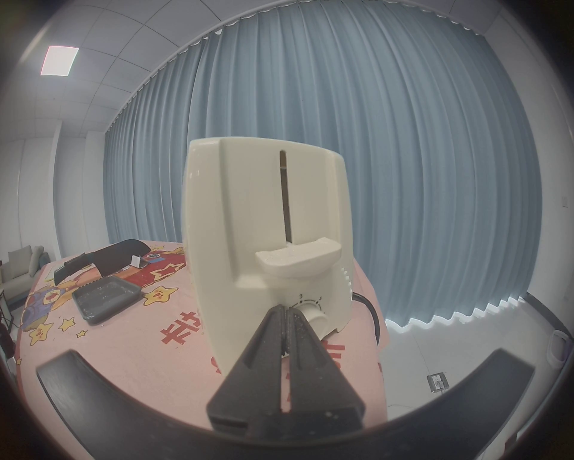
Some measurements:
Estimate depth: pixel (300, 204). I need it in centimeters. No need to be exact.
The camera is 10 centimeters from pixel (300, 204).

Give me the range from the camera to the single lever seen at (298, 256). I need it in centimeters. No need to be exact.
I'd say 8 centimeters.

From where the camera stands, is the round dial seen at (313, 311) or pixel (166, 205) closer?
The round dial seen at (313, 311) sits closer.

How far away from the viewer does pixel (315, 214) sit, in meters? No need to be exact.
Roughly 0.10 meters from the viewpoint.

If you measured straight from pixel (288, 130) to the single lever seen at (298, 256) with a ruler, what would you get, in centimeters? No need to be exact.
The distance is about 96 centimeters.

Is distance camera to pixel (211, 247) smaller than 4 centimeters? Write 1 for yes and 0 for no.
0

